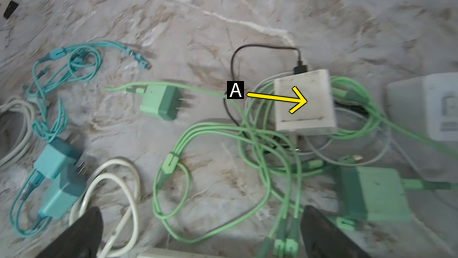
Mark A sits 8.0 in from the camera.
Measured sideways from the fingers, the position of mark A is 4.0 in to the right.
